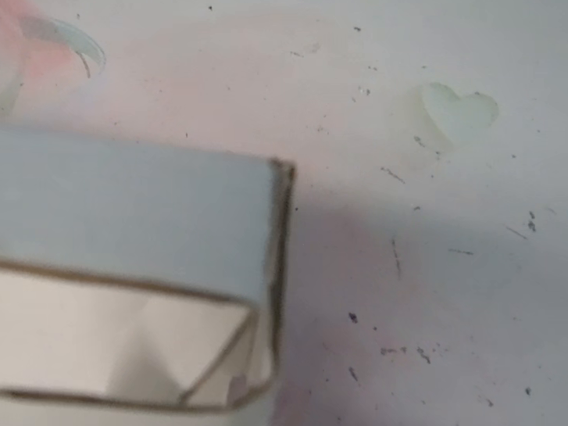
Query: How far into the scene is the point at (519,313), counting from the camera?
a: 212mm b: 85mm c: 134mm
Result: a
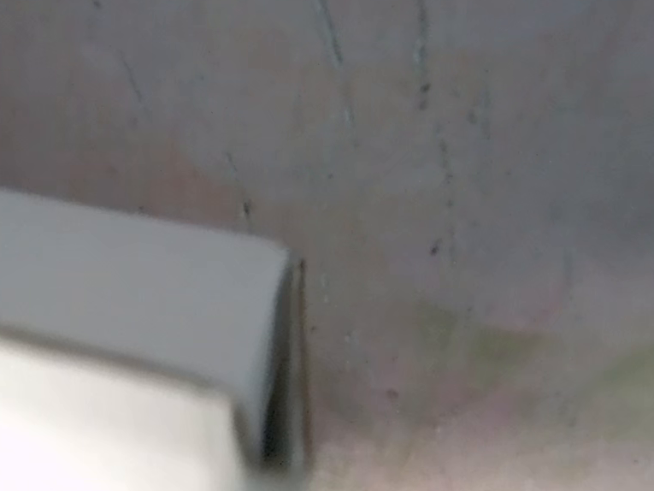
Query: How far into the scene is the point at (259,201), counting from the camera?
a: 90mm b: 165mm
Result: a
